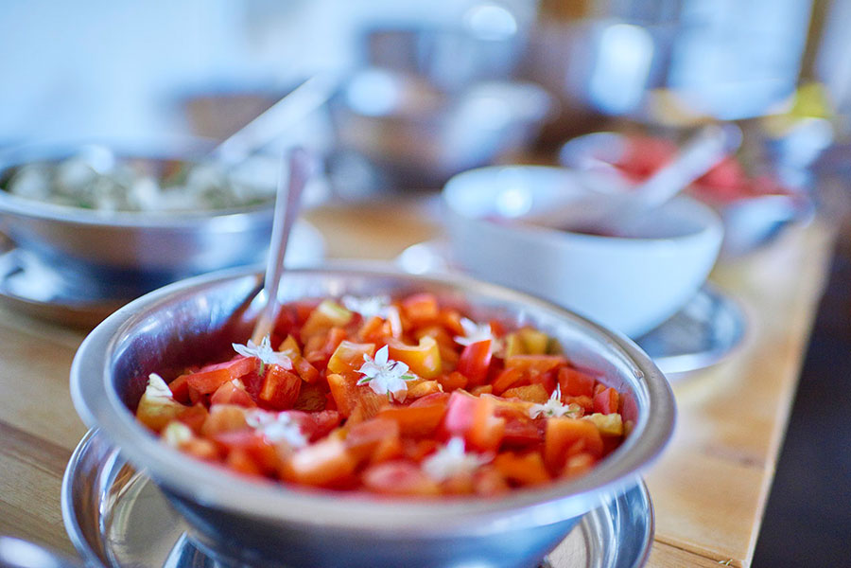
Where along the depth axis is the metal platter located at (663, 343), counting from the camera (mm)?
638
How far does the camera sit from the metal bowl rim located at (364, 509) (mm)?
374
How far back from the lens is the white ceramic bowl located at (580, 258) (mm)?
594
I'd like the distance from the camera to the metal spoon located at (648, 191). (in mm)
698
Estimate the camera's range to the stainless steel bowl located at (433, 125). (in mm)
867
Give me the depth of the diced tomato located at (399, 479). (in mm)
399
How far is point (139, 12) from where the picture was taken (mm)?
885
If I'm looking through this camera, how far away is point (586, 340) (mm)?
492
